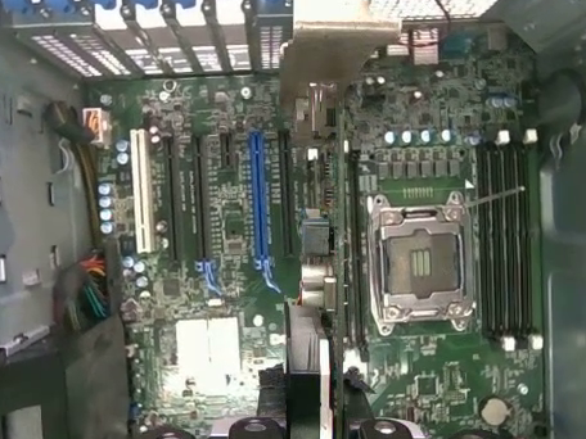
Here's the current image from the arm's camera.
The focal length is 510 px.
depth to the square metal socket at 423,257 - 36.8 centimetres
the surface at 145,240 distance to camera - 35.0 centimetres
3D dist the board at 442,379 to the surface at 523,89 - 22.1 centimetres
